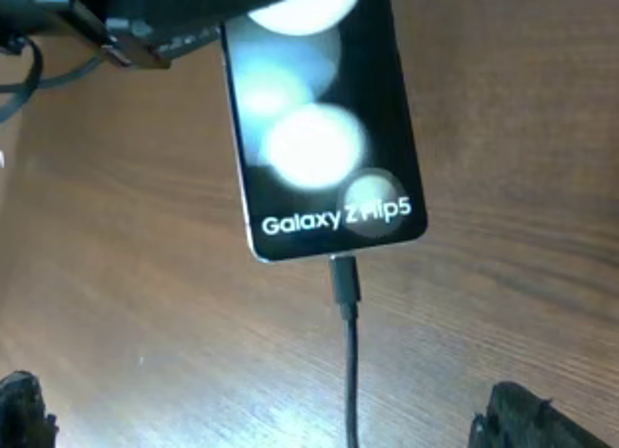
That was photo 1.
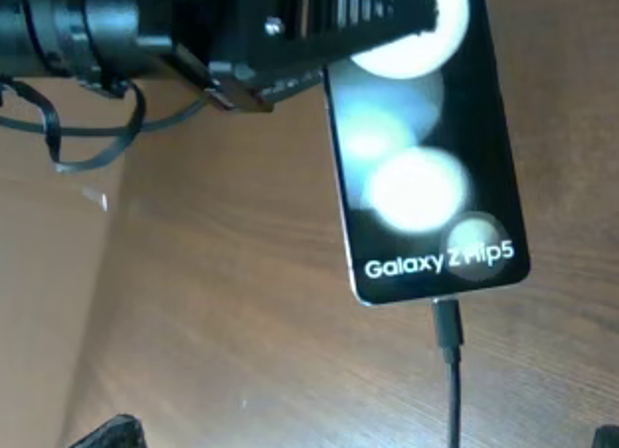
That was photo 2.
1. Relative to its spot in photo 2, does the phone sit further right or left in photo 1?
Left
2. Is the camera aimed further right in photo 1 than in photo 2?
Yes
